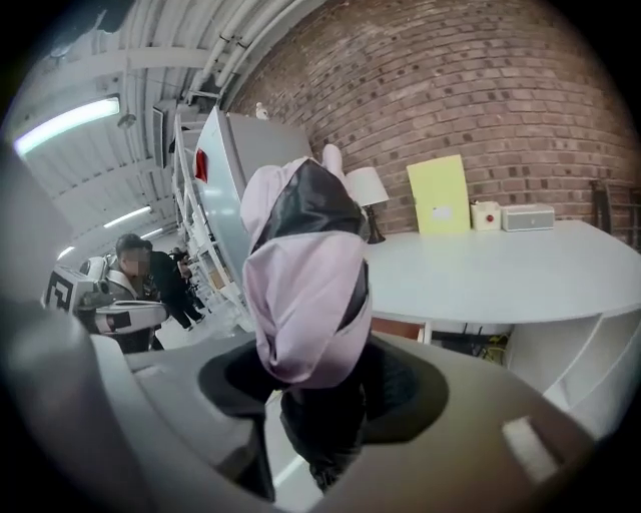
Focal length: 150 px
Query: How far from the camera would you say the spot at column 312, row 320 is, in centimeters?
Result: around 5.3cm
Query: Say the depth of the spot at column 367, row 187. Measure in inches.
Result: around 24.4in
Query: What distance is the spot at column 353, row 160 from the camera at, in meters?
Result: around 0.764m
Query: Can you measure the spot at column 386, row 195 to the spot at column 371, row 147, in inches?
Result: around 11.9in
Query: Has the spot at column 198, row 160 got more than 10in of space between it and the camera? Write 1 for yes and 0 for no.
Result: 1
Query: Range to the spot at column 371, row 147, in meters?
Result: around 0.676m
